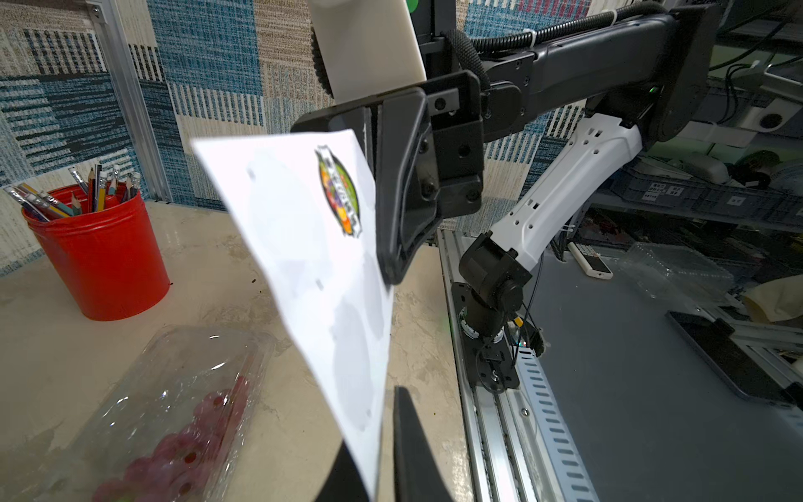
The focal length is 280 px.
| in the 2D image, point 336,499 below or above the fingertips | below |
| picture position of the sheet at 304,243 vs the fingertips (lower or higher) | higher |
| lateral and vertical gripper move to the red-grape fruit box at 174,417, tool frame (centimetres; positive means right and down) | (-23.4, 21.2) |
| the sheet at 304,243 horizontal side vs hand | left |
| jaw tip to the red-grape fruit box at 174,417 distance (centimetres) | 34.3 |
